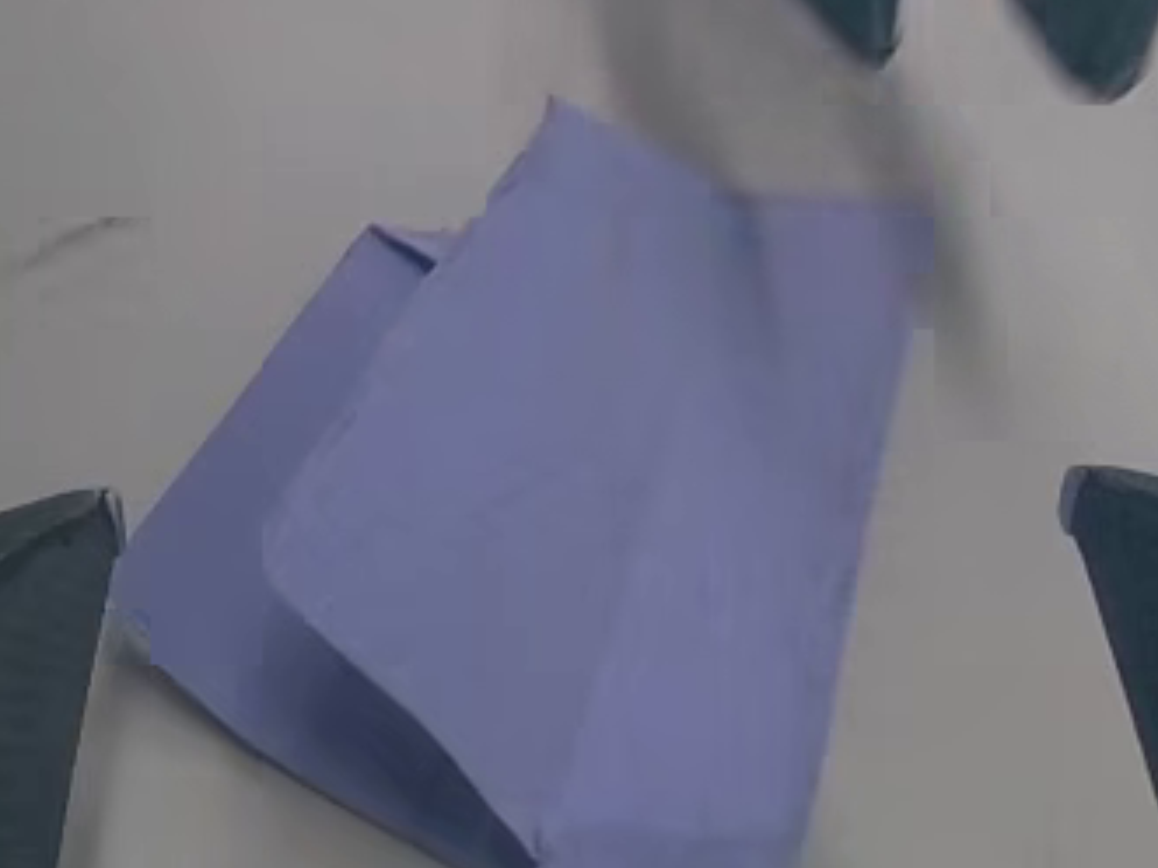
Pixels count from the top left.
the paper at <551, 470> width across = 7.6 centimeters
